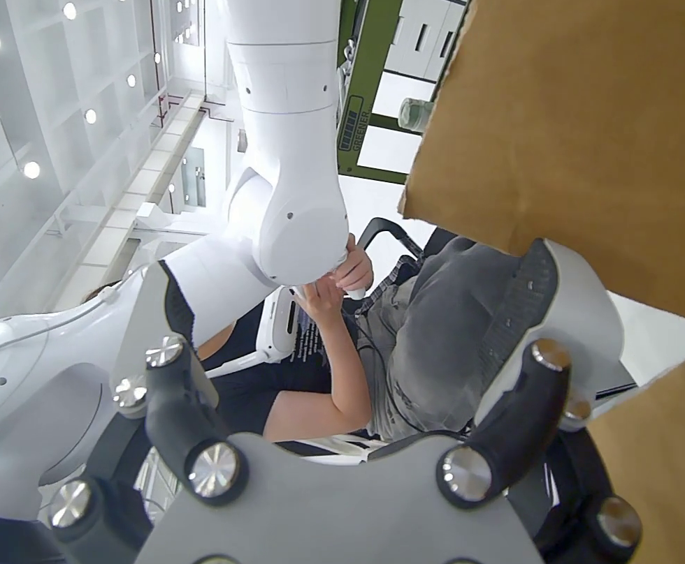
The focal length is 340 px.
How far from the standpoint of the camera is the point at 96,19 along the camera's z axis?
4.541m

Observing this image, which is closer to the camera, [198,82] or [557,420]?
[557,420]

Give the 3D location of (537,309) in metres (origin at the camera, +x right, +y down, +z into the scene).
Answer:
(0.048, 0.007, 0.081)

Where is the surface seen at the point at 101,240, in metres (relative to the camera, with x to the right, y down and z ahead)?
(-4.136, -0.701, 5.610)

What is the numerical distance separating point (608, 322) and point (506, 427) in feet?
0.122

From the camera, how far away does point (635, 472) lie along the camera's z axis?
13.1cm

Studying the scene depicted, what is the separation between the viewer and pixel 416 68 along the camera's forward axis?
141.9cm

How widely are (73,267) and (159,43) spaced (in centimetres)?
438.1

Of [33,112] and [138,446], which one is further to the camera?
[33,112]

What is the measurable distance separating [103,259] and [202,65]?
4135 millimetres

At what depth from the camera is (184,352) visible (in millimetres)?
84

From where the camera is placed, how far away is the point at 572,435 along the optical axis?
7.8 cm

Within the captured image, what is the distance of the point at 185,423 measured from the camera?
6.7cm

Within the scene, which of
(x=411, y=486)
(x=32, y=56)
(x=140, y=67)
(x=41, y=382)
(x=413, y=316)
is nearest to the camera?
(x=411, y=486)

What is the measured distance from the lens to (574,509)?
68 mm

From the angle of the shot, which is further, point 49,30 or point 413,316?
point 49,30

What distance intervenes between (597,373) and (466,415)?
1.972 ft

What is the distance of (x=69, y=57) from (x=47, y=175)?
1.755 m

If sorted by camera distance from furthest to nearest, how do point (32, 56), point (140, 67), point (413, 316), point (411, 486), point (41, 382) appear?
point (140, 67) → point (32, 56) → point (413, 316) → point (41, 382) → point (411, 486)

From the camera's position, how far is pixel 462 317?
524 millimetres

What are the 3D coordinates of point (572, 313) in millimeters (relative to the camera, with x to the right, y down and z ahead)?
(54, 8, 76)

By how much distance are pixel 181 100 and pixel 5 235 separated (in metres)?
3.870

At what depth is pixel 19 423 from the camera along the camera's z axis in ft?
0.813
